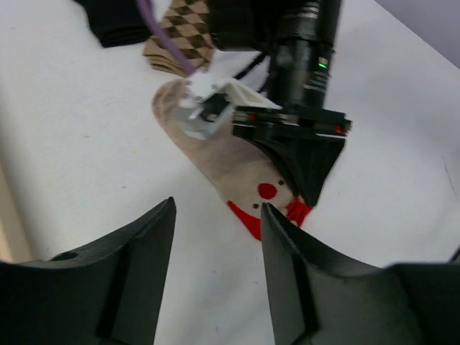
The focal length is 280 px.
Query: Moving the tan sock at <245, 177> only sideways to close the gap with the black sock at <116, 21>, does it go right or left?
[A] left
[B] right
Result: A
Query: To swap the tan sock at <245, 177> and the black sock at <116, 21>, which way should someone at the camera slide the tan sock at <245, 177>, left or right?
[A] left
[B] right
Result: A
